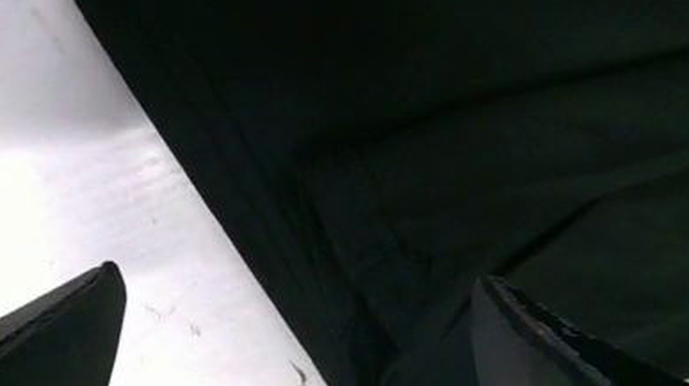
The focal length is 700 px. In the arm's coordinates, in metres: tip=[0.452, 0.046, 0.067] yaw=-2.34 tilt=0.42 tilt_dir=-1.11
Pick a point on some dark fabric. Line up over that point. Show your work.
Dark fabric: at (552, 32)
Where the gripper would land: (277, 188)
Offset right in the image ≈ 0.072 m
Offset up in the image ≈ 0.042 m
Image right, in the arm's axes = (cos(yaw), sin(yaw)) = (cos(-2.34), sin(-2.34)) = (-0.696, -0.718)
Image up, in the arm's axes = (-sin(yaw), cos(yaw)) = (0.718, -0.696)
Move = offset right · image right + offset up · image up = 0.072 · (-0.696, -0.718) + 0.042 · (0.718, -0.696) = (-0.020, -0.081) m
Target = tip + move = (0.452, 0.046) + (-0.020, -0.081) = (0.432, -0.035) m
Length of the move = √((-0.020)² + (-0.081)²) = 0.083 m
Already lined up (within 0.02 m)? 0.083 ≥ 0.02, so no
